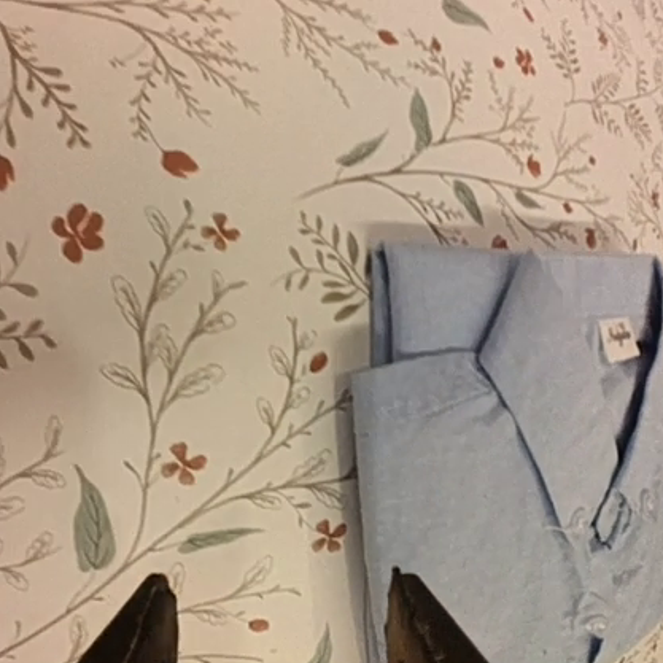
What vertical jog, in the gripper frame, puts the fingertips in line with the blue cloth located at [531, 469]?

down by 46 millimeters

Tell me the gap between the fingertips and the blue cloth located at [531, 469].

approximately 137 millimeters

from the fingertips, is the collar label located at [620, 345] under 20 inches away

yes

